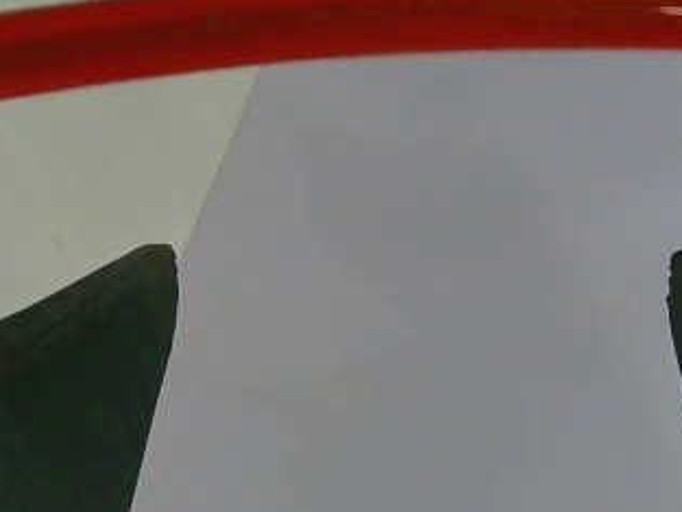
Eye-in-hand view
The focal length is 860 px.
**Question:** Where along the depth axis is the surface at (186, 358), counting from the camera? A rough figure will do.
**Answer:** ~74 centimetres

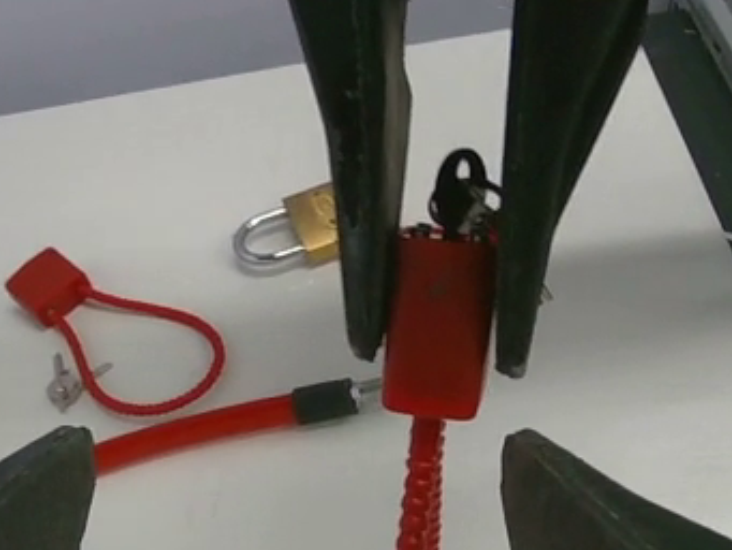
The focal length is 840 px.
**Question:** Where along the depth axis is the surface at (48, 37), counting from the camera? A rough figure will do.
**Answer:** ~61 centimetres

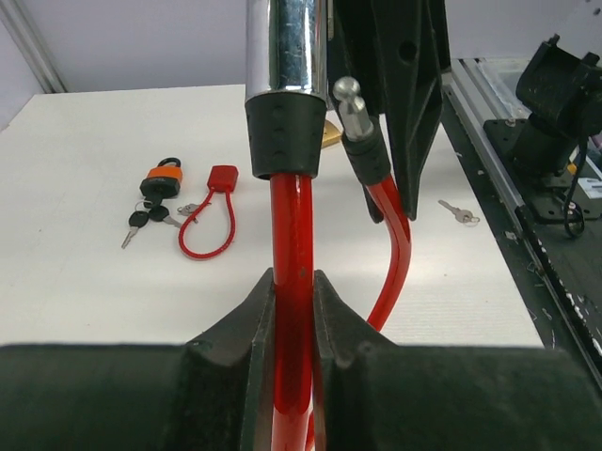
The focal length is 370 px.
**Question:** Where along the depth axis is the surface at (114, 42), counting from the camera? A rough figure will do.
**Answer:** ~64 centimetres

